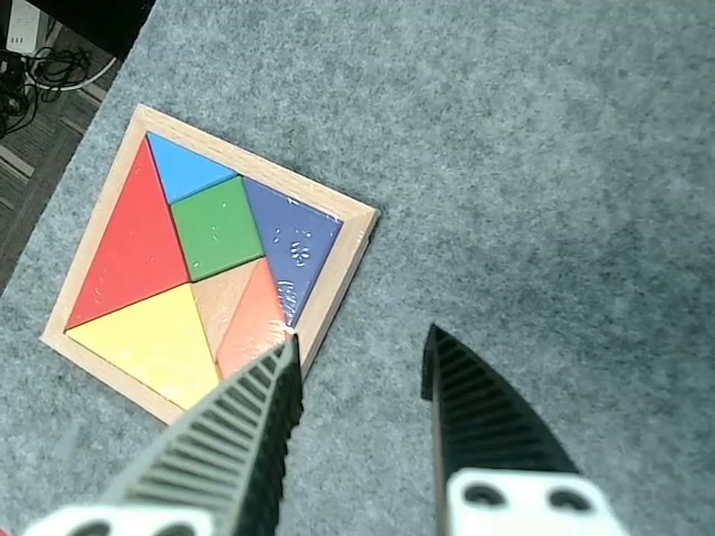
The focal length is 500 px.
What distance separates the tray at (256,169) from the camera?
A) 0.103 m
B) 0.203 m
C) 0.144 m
B
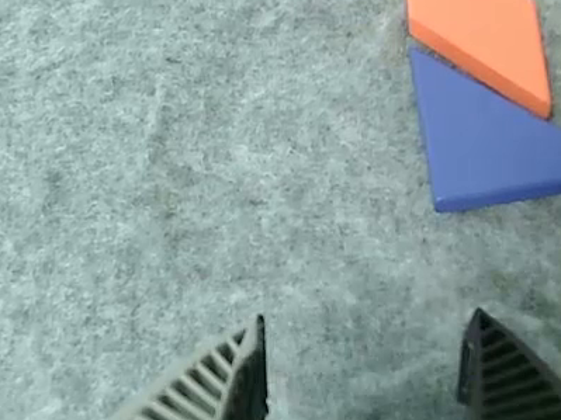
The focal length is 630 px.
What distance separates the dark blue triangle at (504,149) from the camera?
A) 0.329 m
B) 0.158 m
B
